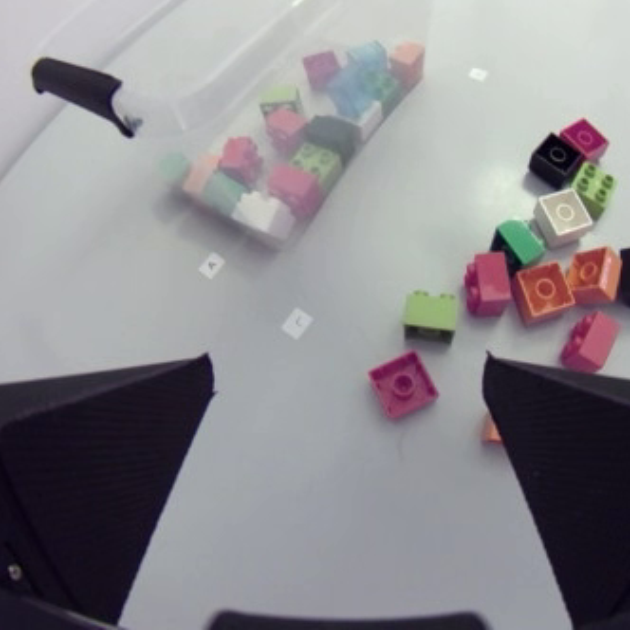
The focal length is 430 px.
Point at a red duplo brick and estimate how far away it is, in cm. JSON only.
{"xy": [403, 382], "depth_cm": 24.9}
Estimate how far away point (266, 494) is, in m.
0.240
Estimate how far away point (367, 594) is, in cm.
20.3
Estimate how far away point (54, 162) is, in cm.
41.7
